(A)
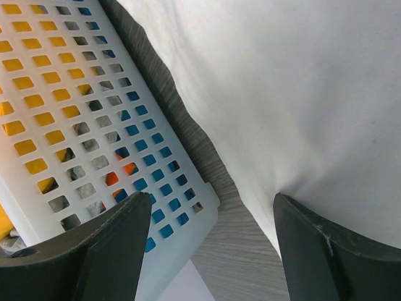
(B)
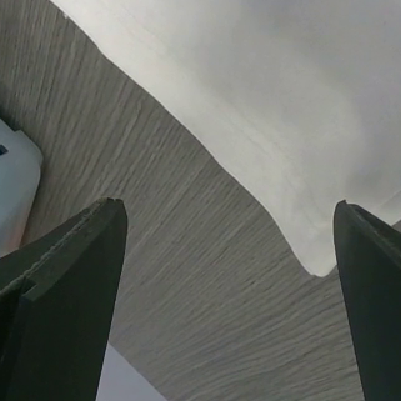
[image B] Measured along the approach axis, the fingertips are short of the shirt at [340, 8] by 4 cm.
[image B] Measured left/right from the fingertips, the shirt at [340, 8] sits 3 cm right.
